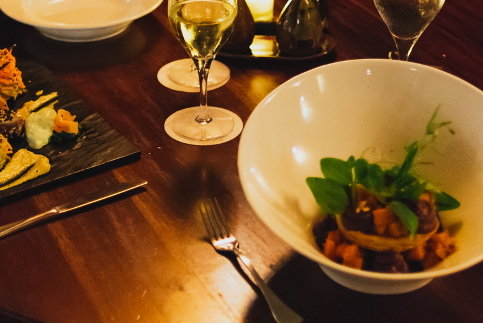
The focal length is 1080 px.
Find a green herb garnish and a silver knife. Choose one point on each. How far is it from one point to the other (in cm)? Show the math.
Green herb garnish: at (380, 180), depth ≈ 93.3 cm
Silver knife: at (41, 217), depth ≈ 102.3 cm
Gap across the image ≈ 31.3 cm
Depth gap = 102.3 - 93.3 = 9.0 cm
Total distance = √(gap across the image² + depth gap²) = √(31.3² + 9.0²) = 32.6 cm
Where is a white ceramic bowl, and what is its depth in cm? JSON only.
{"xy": [383, 134], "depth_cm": 105.7}
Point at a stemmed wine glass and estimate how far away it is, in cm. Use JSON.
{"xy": [202, 42], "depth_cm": 110.5}
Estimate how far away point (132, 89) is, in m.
1.242
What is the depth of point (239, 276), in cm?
97.1
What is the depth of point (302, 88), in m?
1.039
